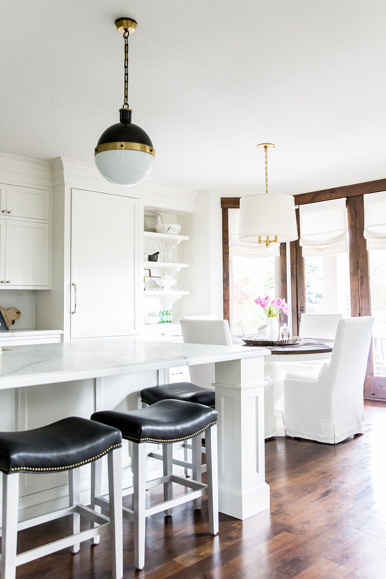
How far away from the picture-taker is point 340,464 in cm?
317

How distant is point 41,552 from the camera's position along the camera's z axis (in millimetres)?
1658

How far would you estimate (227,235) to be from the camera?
599 centimetres

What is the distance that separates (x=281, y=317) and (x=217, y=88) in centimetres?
355

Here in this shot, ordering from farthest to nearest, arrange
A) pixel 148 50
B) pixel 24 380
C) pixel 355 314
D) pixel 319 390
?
pixel 355 314, pixel 319 390, pixel 148 50, pixel 24 380

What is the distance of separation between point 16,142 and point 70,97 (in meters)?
1.11

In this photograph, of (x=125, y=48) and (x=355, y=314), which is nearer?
(x=125, y=48)

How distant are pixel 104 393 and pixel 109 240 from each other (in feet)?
8.79

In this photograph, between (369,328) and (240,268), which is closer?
(369,328)

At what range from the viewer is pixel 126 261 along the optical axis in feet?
16.7

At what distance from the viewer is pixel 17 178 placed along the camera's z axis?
15.0 ft

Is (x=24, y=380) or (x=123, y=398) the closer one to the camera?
(x=24, y=380)

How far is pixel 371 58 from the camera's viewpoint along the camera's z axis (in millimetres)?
2871

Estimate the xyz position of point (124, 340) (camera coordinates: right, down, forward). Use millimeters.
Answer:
(-429, 322, 3021)

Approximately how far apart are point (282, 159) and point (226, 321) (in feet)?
7.13

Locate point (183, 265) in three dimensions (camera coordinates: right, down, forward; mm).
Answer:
(-120, -301, 5953)

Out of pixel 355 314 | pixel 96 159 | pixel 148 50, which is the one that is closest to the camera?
pixel 96 159

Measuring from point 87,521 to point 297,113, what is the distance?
3099 mm

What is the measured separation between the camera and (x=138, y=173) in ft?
7.59

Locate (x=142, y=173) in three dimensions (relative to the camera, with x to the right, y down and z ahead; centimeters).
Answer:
(-24, -56, 234)

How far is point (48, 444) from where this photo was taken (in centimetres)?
164

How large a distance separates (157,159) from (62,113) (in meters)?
1.35

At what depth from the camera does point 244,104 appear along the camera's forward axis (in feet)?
11.4
